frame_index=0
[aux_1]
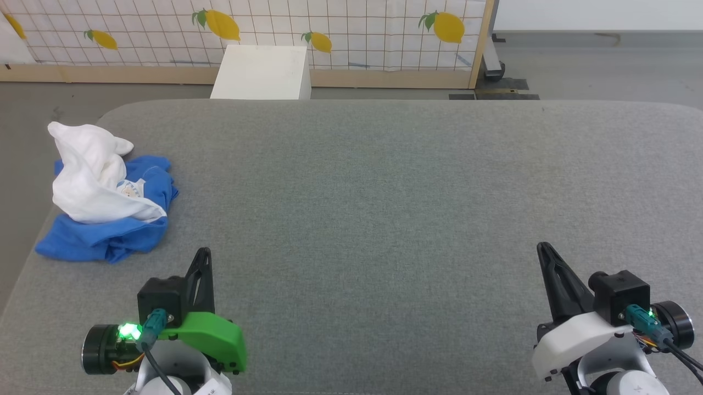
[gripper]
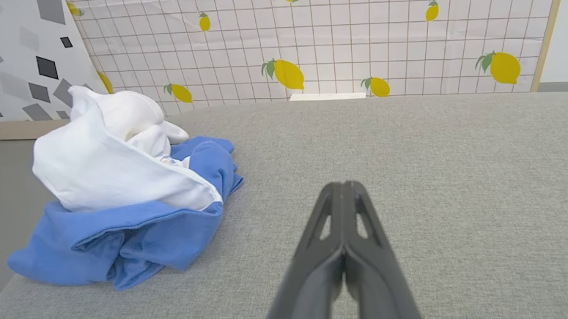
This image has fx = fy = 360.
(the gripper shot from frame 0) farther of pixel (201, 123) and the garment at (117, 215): pixel (201, 123)
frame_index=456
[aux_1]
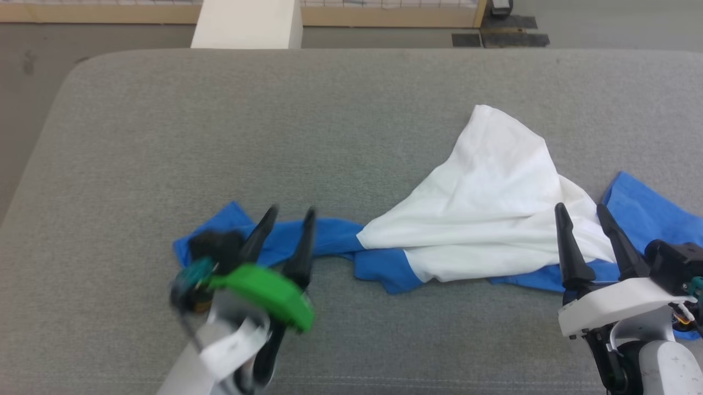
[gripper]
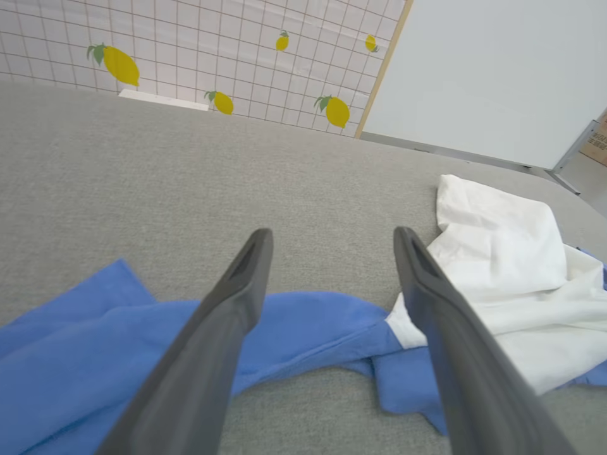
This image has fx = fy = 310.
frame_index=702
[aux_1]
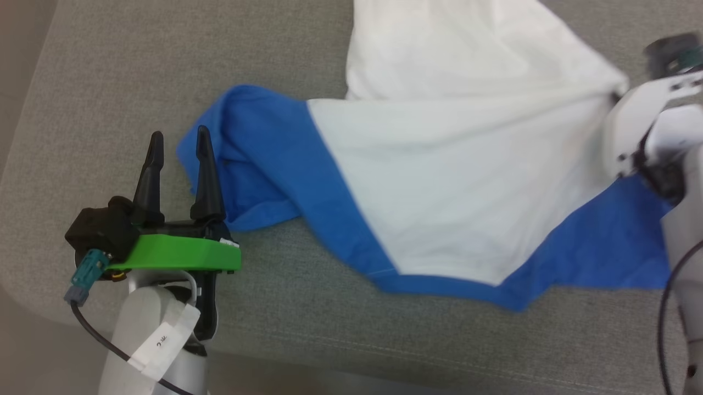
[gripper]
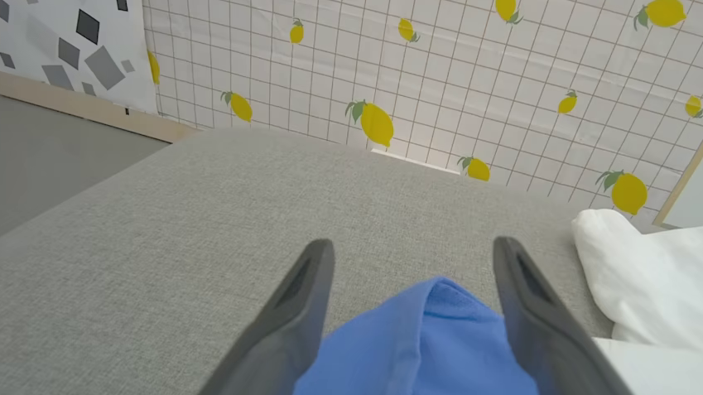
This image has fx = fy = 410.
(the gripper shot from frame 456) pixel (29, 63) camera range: 75.6 centimetres
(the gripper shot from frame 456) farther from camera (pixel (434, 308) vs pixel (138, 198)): pixel (138, 198)
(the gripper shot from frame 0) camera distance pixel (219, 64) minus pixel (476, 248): 79.7 centimetres
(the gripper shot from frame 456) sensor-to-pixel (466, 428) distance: 5.7 centimetres
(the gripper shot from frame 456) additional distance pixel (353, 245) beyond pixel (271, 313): 9.4 centimetres
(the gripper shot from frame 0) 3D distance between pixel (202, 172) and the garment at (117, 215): 7.7 centimetres
